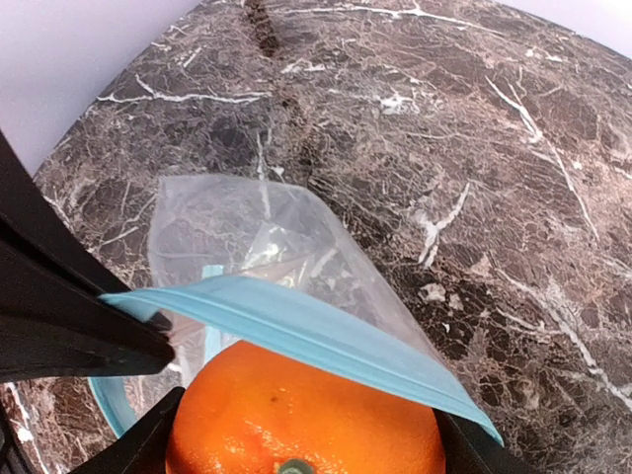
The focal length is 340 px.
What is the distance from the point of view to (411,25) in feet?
0.993

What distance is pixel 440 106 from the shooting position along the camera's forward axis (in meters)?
0.249

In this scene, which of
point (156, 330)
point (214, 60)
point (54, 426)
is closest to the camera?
point (156, 330)

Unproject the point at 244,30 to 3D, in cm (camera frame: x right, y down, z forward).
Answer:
(-7.8, -26.0, 36.6)

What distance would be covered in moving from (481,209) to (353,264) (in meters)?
0.095

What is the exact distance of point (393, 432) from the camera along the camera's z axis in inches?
2.44

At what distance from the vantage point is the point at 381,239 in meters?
0.215

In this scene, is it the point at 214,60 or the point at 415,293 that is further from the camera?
the point at 214,60

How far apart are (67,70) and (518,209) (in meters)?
0.562

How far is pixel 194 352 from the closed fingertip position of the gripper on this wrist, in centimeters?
13.8

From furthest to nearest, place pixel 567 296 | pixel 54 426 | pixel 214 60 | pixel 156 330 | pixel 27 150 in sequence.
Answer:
pixel 27 150 → pixel 214 60 → pixel 54 426 → pixel 567 296 → pixel 156 330

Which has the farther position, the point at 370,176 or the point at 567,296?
the point at 370,176

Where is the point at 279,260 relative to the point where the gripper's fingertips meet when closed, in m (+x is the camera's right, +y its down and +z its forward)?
(-0.017, -0.037, 0.122)

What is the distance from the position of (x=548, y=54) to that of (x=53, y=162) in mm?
601

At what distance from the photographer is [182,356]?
208mm

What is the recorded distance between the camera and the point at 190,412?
6.7 cm

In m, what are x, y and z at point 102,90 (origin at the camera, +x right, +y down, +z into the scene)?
(-0.298, -0.214, 0.399)

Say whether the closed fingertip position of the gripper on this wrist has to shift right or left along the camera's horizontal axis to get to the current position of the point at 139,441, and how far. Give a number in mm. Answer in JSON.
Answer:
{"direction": "left", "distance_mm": 42}

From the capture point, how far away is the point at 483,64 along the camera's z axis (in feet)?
0.853

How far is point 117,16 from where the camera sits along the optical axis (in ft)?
1.255

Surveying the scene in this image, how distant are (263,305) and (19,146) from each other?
526mm

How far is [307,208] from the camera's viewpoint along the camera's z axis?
0.234m

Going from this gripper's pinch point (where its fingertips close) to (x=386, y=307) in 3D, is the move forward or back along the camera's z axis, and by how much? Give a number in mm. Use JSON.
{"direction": "forward", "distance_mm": 100}

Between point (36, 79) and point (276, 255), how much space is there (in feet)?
1.466

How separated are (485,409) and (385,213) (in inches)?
5.48

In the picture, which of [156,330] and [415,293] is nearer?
[156,330]

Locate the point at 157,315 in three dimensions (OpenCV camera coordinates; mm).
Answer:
(-34, 18, 71)
